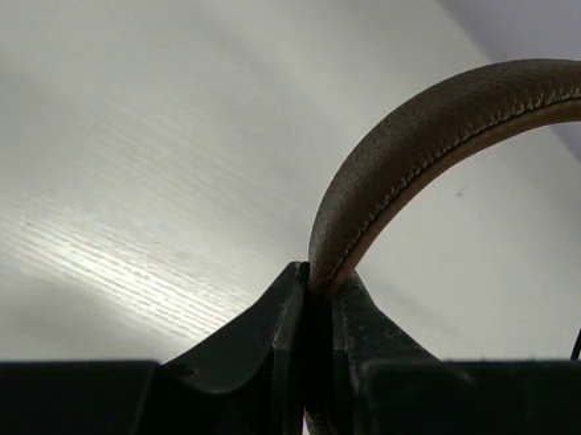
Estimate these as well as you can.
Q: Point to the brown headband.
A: [483, 106]
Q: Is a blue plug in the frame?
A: no
